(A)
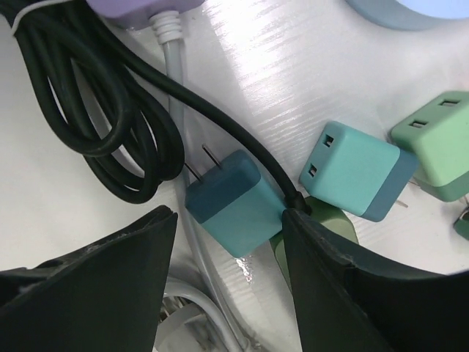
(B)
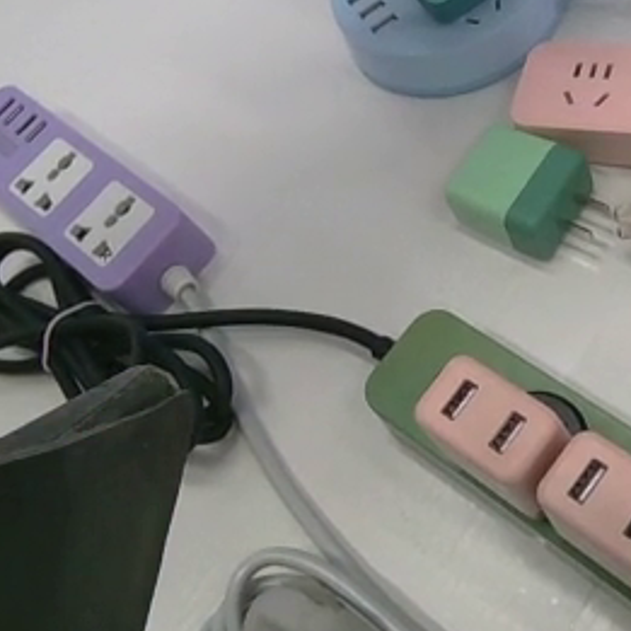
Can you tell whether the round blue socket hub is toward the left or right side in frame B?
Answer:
Right.
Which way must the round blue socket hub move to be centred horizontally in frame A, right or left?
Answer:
Left.
